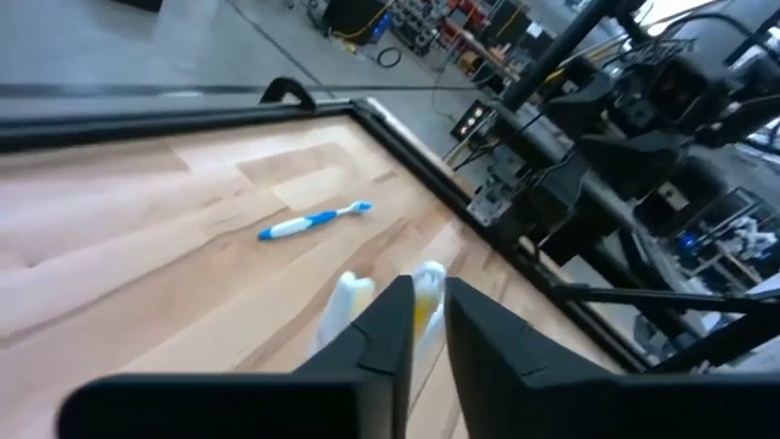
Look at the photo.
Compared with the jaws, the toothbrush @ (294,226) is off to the left.
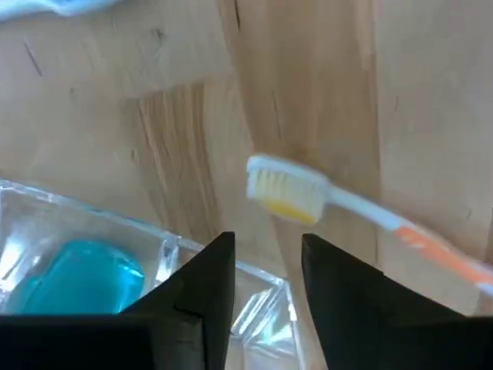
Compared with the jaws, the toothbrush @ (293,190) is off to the right.
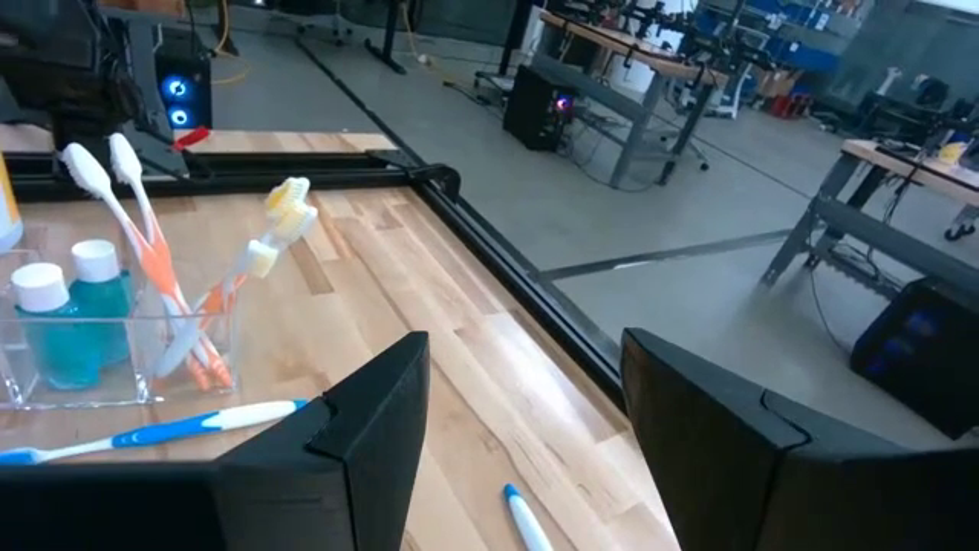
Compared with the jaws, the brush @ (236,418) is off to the left.
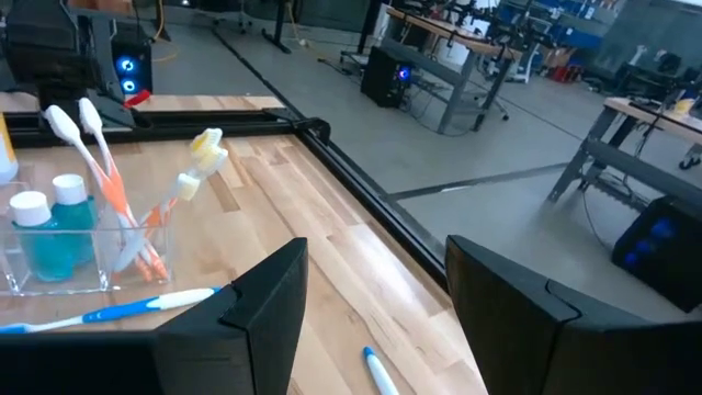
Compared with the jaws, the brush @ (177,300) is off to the left.
